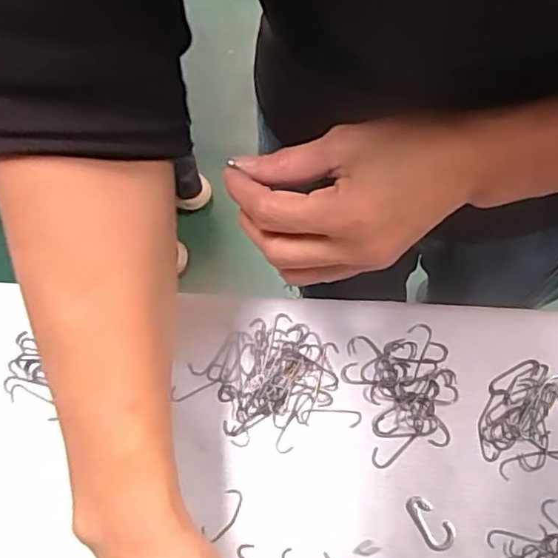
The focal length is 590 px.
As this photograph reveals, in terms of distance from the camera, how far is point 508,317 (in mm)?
390

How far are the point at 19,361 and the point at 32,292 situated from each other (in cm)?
17.1

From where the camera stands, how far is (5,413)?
0.436 m

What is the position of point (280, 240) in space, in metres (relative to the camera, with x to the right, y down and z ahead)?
(0.005, -0.017, 0.286)

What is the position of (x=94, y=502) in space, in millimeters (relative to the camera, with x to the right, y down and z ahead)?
(-82, 108, 299)

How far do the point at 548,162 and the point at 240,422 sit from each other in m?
0.254

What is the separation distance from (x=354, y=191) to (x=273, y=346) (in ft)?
0.590

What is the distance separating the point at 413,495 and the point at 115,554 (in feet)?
0.581

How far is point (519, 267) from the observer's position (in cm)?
45.6

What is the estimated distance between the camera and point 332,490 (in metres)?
0.377

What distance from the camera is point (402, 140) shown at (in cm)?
26.9

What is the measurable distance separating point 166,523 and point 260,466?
0.103m

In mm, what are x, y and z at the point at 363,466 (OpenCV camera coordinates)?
(60, 125, 379)

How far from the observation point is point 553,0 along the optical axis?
27.1cm

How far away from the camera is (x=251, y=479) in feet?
1.278

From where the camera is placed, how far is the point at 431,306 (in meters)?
0.405

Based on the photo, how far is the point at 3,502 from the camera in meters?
0.417
